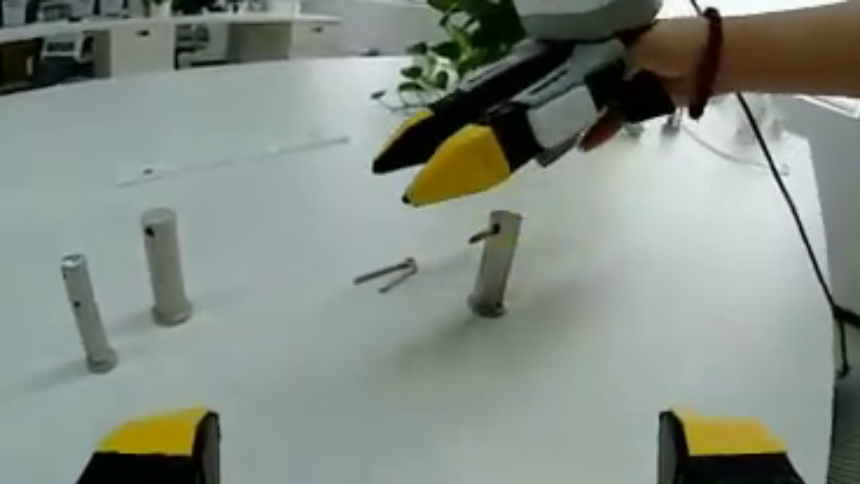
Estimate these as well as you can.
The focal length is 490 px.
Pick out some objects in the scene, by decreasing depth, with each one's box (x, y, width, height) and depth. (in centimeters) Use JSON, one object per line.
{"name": "silver metal cylinder", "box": [467, 210, 54, 108], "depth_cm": 29.1}
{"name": "silver metal cylinder", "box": [140, 208, 52, 117], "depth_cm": 24.9}
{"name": "silver metal cylinder", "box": [61, 253, 56, 119], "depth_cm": 20.2}

